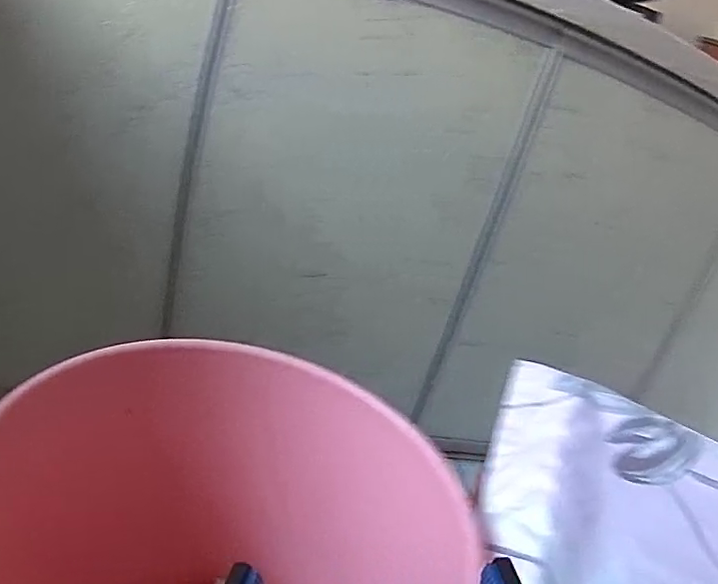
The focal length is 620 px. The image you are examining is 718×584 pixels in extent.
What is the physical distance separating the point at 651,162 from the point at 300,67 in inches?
19.41

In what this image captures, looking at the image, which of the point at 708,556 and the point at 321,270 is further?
the point at 321,270

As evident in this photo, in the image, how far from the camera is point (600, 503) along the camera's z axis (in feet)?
0.989

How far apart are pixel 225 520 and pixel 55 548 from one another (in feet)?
0.378

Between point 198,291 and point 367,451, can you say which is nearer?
point 367,451

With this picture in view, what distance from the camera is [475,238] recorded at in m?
0.824

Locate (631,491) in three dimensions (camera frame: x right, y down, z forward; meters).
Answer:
(0.160, 0.111, 0.320)

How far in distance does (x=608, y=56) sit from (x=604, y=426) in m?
0.561

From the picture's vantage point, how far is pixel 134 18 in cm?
62.1

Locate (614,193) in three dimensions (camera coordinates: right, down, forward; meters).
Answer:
(0.356, -0.153, 0.816)

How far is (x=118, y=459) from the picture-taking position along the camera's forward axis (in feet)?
1.008

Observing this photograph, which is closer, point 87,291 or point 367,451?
point 367,451

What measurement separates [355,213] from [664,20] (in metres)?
1.009

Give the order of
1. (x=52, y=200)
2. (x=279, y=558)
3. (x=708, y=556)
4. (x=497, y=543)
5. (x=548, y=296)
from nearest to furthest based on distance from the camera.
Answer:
(x=497, y=543) < (x=708, y=556) < (x=279, y=558) < (x=52, y=200) < (x=548, y=296)

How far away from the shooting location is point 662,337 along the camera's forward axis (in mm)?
956

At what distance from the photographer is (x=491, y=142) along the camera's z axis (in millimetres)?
760

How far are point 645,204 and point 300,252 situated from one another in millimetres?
497

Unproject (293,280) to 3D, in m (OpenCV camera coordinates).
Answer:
(-0.087, -0.017, 0.815)

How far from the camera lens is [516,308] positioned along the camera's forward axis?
88.8 cm

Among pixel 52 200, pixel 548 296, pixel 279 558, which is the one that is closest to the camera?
pixel 279 558

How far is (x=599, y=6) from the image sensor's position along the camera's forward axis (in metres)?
0.669

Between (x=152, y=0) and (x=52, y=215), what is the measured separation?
29.2 centimetres

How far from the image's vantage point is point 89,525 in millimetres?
298
